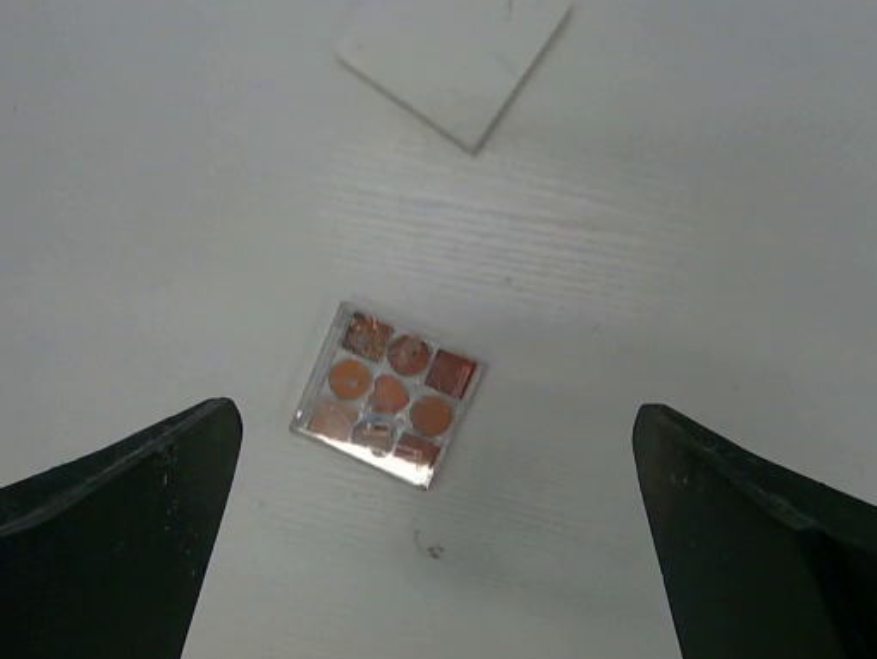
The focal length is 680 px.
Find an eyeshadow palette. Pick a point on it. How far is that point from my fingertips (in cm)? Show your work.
Where the fingertips would meet: pixel (435, 414), depth ≈ 14.9 cm
Eyeshadow palette: pixel (389, 391), depth ≈ 30.7 cm
Forward = object depth − fingertip depth = 30.7 − 14.9 = 15.8 cm
Right of the fingertips ≈ -2.7 cm
Down from the fingertips ≈ 0.7 cm
Total distance = √(forward² + right² + down²) = √(15.8² + (-2.7)² + 0.7²) = 16.0 cm
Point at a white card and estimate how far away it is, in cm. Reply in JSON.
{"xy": [454, 26], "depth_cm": 29.2}
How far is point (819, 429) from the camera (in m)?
0.30
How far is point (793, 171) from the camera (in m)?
0.29
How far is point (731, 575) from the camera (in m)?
0.10
